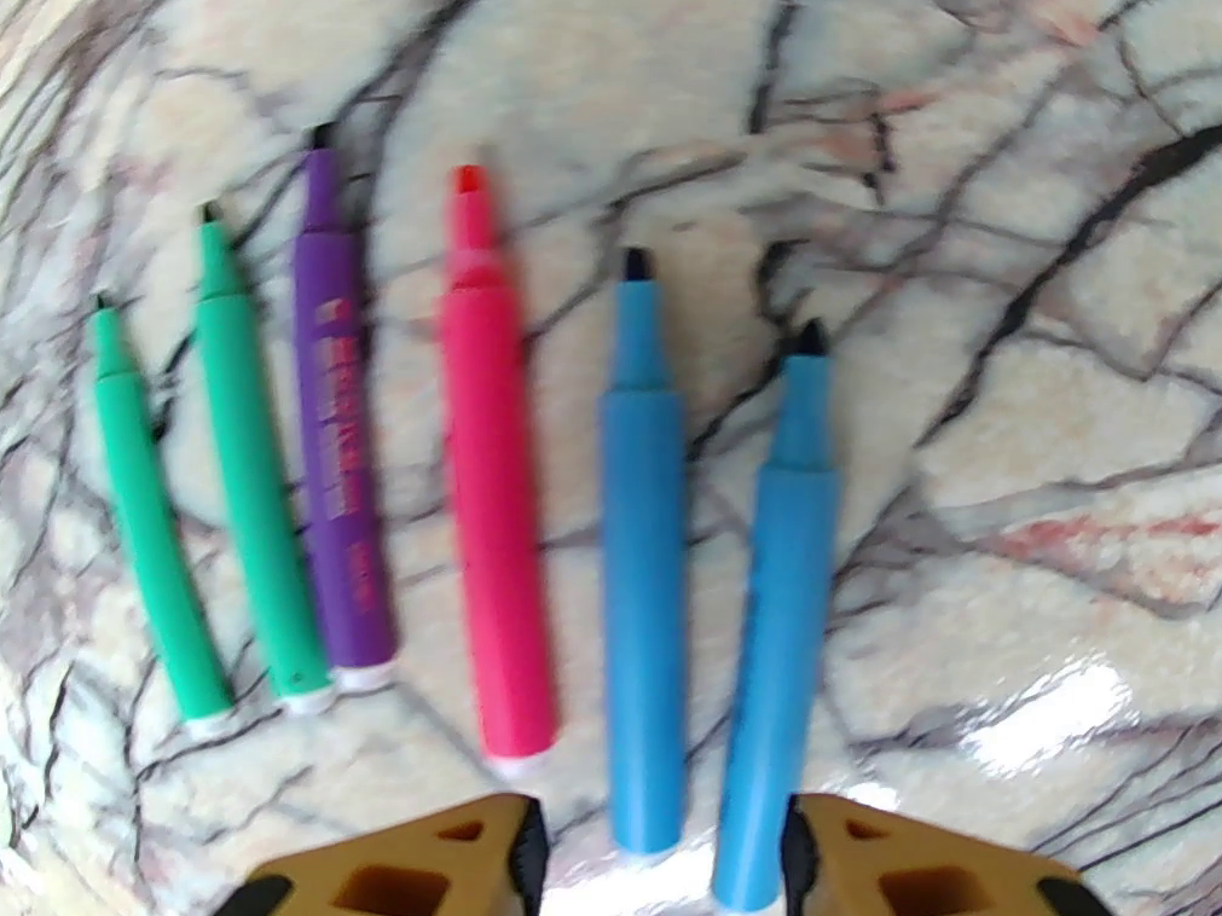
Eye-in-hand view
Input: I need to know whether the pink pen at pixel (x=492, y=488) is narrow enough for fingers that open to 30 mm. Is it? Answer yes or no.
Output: Yes.
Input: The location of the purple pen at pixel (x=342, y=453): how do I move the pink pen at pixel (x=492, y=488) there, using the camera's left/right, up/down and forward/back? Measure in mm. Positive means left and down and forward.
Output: [34, -5, 9]
